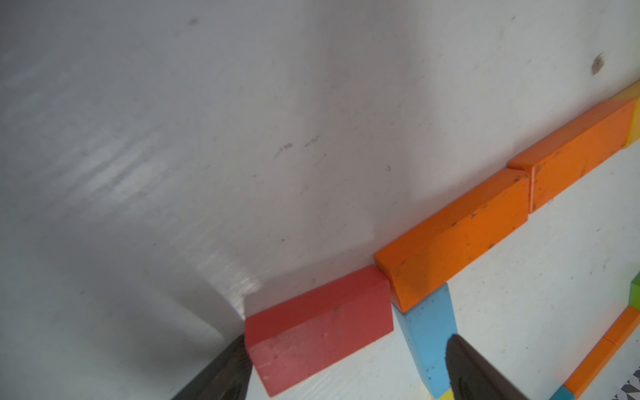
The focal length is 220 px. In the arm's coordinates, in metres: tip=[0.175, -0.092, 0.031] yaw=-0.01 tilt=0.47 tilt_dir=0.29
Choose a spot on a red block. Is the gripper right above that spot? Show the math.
Red block: pixel (310, 331)
Where the gripper would land: (338, 338)
Offset right in the picture ≈ -0.012 m
Offset up in the picture ≈ 0.008 m
Picture right, in the arm's axes = (cos(yaw), sin(yaw)) = (cos(-0.01), sin(-0.01)) = (1.000, -0.010)
Picture up, in the arm's axes = (-sin(yaw), cos(yaw)) = (0.010, 1.000)
Move = offset right × picture right + offset up × picture up = -0.012 × (1.000, -0.010) + 0.008 × (0.010, 1.000) = (-0.012, 0.008) m
Goal = tip + move = (0.175, -0.092) + (-0.012, 0.008) = (0.163, -0.084) m
Length of the move = √((-0.012)² + 0.008²) = 0.014 m
Lined up (within 0.02 m)? 0.014 < 0.02, so yes
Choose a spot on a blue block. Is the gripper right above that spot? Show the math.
Blue block: pixel (427, 324)
Where the gripper would land: (338, 338)
Offset right in the picture ≈ 0.052 m
Offset up in the picture ≈ -0.012 m (as if seen from straight overhead; perspective puts the point's pixel above the landing spot)
Picture right, in the arm's axes = (cos(yaw), sin(yaw)) = (cos(-0.01), sin(-0.01)) = (1.000, -0.010)
Picture up, in the arm's axes = (-sin(yaw), cos(yaw)) = (0.010, 1.000)
Move = offset right × picture right + offset up × picture up = 0.052 × (1.000, -0.010) + (-0.012) × (0.010, 1.000) = (0.052, -0.013) m
Goal = tip + move = (0.175, -0.092) + (0.052, -0.013) = (0.227, -0.105) m
Length of the move = √(0.052² + (-0.013)²) = 0.054 m
Lined up (within 0.02 m)? 0.054 ≥ 0.02, so no
